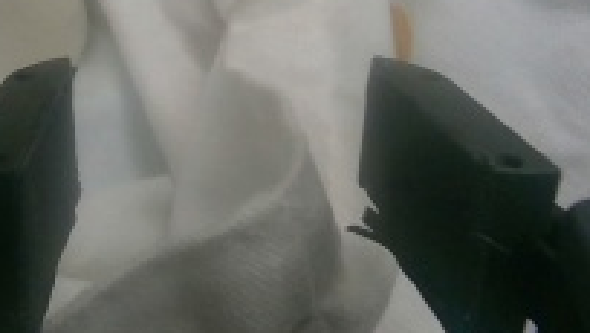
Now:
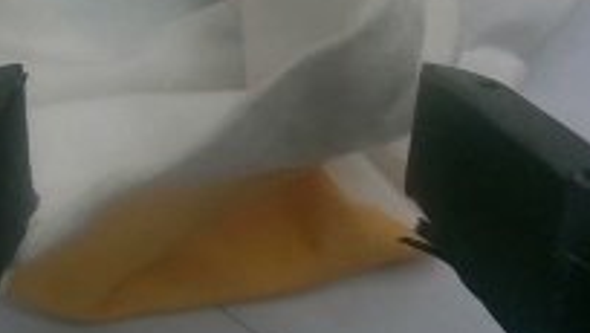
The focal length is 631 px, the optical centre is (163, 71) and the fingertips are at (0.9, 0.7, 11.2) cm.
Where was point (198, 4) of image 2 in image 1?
[143, 173]
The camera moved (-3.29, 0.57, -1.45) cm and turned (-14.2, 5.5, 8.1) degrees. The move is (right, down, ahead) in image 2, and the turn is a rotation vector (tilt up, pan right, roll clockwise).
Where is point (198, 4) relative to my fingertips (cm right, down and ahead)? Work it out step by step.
Same point in image 1: (143, 173)
Lens distortion: small
With the camera's turn undone = (143, 173) rotated by (14.2, -5.5, -8.1) degrees = (86, 22)
Parallax in x = 86 - 198 = -112 px
Pixels from centre = 86 - 163 = -77 px
Depth = (focal length * move right - pixels from centre * move ahead) / parallax = (631 * (-3.29) - (-77) * (-1.45)) / (-112) = (-2075.99 - 111.65) / (-112) = -2187.64 / (-112) = 19.5 cm
Right of the camera = (x - centre x) * depth / focal length = (198 - 163) * 19.5 / 631 = 1.1 cm
Down from the camera = (y - centre y) * depth / focal length = (4 - 71) * 19.5 / 631 = -2.1 cm
Offset = (right, down, depth) - fingertips = (1.1, -2.1, 19.5) - (0.9, 0.7, 11.2) = (0.2, -2.8, 8.3) cm
Between the fingers? no
